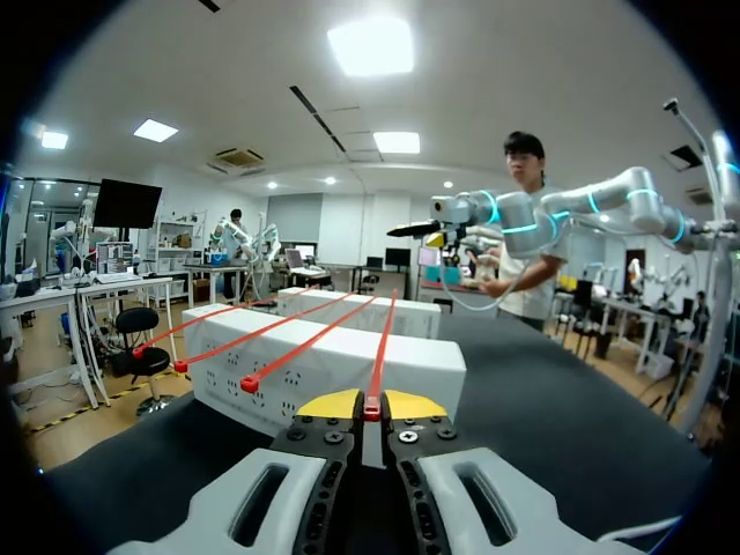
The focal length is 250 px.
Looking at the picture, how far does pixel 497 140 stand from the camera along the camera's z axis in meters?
2.482

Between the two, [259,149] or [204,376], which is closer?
[204,376]

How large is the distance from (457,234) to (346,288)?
4.870 metres

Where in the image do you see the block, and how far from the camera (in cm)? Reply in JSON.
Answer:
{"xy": [337, 364], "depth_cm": 16.9}

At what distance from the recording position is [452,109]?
203.4 cm

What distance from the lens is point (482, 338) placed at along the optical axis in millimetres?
607

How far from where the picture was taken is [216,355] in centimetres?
19.6

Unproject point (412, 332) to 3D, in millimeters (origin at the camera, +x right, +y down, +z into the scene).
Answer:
(57, 73, 379)

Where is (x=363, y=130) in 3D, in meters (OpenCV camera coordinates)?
(-0.157, -2.027, 2.725)

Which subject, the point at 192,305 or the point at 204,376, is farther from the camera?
the point at 192,305

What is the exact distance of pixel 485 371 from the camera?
1.297 ft

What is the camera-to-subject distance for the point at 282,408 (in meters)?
0.184

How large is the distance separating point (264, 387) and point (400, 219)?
5184 mm

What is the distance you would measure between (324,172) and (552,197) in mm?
4168

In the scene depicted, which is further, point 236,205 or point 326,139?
point 236,205

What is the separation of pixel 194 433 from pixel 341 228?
17.800 ft

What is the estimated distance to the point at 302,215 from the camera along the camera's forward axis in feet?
18.066

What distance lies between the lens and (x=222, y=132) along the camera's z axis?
2.369 metres
